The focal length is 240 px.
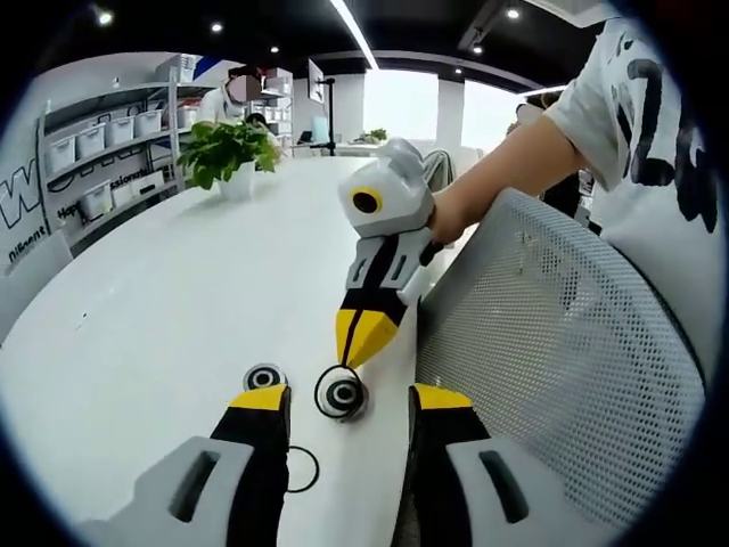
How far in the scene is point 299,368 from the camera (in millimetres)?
230

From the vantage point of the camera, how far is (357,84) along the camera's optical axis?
4059 mm

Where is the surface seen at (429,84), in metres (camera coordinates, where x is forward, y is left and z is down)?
(3.794, -1.496, -4.115)

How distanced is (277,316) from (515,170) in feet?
1.123

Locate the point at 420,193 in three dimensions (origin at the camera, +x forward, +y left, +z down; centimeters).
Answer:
(20.0, -5.4, -7.4)

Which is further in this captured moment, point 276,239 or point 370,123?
point 370,123

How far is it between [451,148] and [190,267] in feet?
17.973

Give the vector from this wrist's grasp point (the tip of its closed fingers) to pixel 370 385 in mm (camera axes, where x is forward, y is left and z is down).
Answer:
(102, -7, 46)

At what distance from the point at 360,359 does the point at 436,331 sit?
141 millimetres

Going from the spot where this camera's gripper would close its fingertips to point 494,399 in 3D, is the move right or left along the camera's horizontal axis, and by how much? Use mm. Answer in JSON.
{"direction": "right", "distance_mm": 107}

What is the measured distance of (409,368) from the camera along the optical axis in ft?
0.772

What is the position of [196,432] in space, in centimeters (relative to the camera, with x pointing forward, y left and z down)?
(15.1, 15.2, 14.4)

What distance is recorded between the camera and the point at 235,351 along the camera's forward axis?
0.785 ft

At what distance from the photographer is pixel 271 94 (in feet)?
9.631

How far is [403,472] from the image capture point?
14.5 centimetres

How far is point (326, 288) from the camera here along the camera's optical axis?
0.341 metres

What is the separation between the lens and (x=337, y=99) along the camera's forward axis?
14.129 ft

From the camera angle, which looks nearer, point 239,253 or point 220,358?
point 220,358

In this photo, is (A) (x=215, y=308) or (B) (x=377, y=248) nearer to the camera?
(B) (x=377, y=248)

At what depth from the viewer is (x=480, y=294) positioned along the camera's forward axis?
0.236m

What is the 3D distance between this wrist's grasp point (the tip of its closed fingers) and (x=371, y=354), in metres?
0.065

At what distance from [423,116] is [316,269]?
209.90 inches

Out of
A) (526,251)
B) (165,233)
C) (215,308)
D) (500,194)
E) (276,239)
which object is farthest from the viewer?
(165,233)

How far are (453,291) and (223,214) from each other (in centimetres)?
64.8

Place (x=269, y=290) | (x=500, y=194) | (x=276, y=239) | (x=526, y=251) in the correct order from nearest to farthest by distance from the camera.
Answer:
1. (x=526, y=251)
2. (x=500, y=194)
3. (x=269, y=290)
4. (x=276, y=239)

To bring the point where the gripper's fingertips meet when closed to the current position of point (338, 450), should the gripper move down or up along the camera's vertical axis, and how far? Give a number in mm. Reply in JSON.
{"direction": "down", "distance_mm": 84}

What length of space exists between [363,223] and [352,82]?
5695 mm
